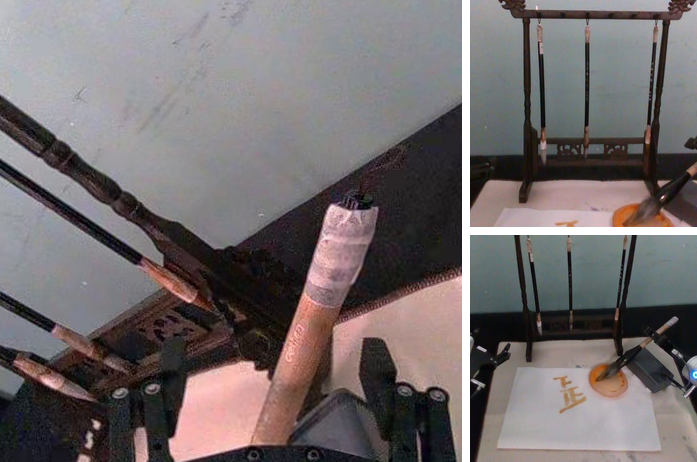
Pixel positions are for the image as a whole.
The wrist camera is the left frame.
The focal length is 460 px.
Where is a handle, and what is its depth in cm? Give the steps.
Location: (305, 323)
Edge pixels: (293, 316), (332, 329)
Apparent size = √((332 − 293)² + (329 − 316)²) = 41 px
Physical size ≈ 1.3 cm
Depth = focal length × physical size ÷ apparent size = 460 × 1.3 ÷ 41 = 14.6 cm
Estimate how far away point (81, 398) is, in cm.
39.4
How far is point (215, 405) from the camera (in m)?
0.35
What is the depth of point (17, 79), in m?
0.40
